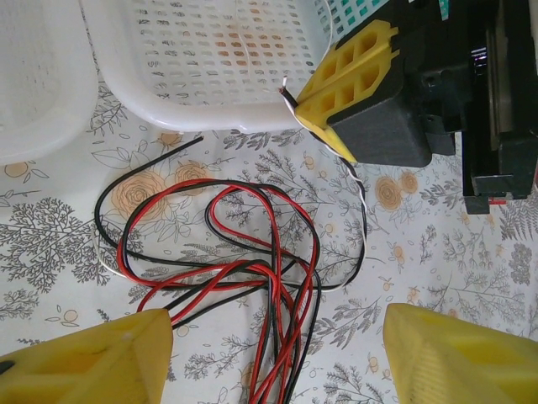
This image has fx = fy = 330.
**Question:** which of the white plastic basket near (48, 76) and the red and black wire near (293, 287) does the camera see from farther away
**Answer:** the red and black wire

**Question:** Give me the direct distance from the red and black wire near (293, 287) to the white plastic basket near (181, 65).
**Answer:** 0.212 metres

